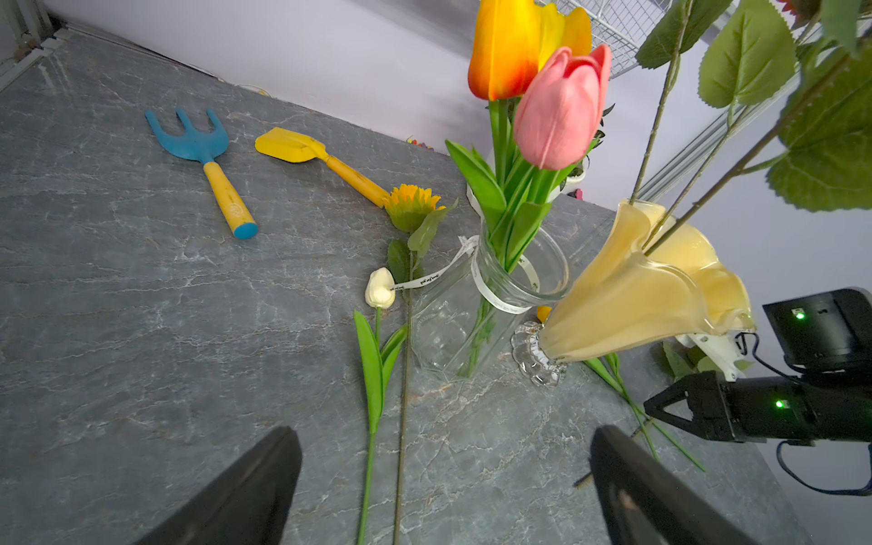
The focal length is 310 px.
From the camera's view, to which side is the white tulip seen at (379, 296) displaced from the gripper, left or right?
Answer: Left.
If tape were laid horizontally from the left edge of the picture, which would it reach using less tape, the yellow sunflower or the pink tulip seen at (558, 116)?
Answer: The yellow sunflower.
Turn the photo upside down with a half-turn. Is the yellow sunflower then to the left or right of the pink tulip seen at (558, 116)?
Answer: Right.
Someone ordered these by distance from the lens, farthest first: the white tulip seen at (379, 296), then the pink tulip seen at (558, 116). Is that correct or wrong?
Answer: Correct.
